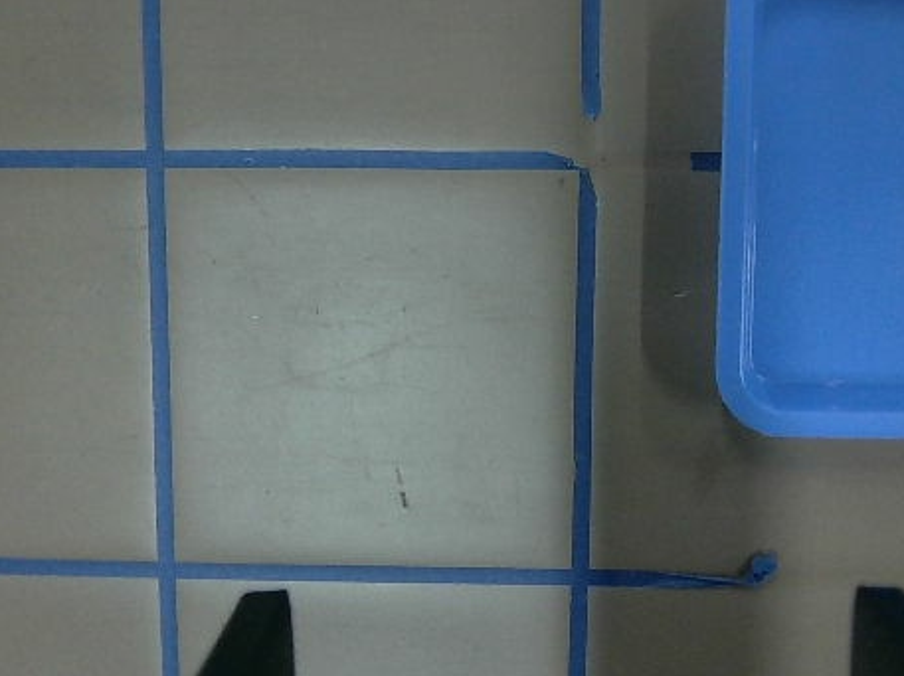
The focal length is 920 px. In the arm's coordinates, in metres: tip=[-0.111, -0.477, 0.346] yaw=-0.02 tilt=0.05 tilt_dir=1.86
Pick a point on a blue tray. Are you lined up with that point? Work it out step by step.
Blue tray: pixel (899, 44)
Going straight down, the gripper lands at: (543, 331)
Offset right in the image ≈ 0.194 m
Offset up in the image ≈ 0.153 m
Image right, in the arm's axes = (cos(yaw), sin(yaw)) = (cos(-0.02), sin(-0.02)) = (1.000, -0.020)
Image up, in the arm's axes = (-sin(yaw), cos(yaw)) = (0.020, 1.000)
Move = offset right × image right + offset up × image up = 0.194 × (1.000, -0.020) + 0.153 × (0.020, 1.000) = (0.197, 0.149) m
Target = tip + move = (-0.111, -0.477) + (0.197, 0.149) = (0.086, -0.328) m
Length of the move = √(0.197² + 0.149²) = 0.247 m
Lined up (within 0.02 m)? 0.247 ≥ 0.02, so no
